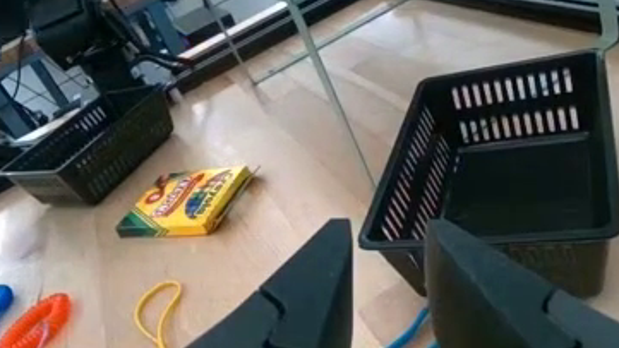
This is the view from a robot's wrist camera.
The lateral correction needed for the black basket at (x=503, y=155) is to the right.
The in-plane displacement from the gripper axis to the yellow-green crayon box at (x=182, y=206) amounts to 138 mm to the left and 141 mm down.
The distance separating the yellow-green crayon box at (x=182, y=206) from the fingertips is 361 mm.
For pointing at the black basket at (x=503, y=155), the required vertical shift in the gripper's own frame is down.
